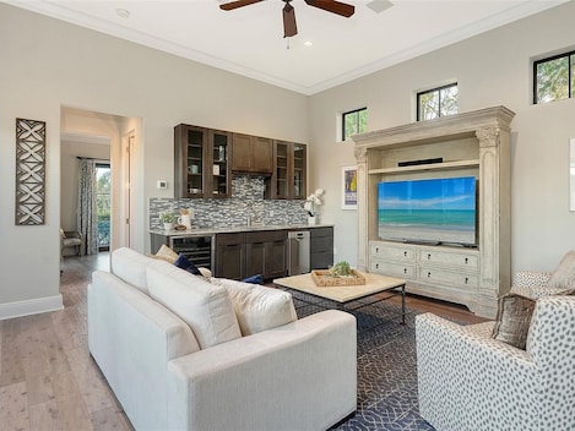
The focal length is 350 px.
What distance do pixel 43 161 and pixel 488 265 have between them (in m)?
5.13

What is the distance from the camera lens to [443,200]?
418 centimetres

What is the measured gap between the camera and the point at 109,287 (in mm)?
2393

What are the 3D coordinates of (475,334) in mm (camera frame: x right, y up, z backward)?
(924, -588, -1615)

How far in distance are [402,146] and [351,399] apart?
3812mm

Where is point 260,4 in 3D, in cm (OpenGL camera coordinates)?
(-28, 233, -387)

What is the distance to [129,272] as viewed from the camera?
248cm

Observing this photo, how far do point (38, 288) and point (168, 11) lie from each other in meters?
3.48

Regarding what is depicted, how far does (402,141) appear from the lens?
446cm

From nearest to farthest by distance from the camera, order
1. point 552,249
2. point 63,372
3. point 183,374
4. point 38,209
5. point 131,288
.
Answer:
point 183,374 → point 131,288 → point 63,372 → point 552,249 → point 38,209

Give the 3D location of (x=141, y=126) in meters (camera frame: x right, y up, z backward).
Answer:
(-1.96, 1.21, -4.97)

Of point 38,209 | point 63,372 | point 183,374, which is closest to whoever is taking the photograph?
point 183,374

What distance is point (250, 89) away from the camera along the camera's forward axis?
5.91m

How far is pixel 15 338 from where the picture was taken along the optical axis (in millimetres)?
3441

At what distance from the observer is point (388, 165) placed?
516cm

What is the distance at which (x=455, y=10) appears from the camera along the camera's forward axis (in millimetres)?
3783

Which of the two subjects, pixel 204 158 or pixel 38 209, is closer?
pixel 38 209

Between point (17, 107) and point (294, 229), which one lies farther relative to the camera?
point (294, 229)

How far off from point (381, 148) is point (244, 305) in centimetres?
396

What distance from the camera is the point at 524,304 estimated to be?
5.04 ft

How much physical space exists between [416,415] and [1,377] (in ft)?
9.30

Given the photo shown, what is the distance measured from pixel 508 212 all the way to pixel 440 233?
2.62ft

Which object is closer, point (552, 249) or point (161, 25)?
point (552, 249)
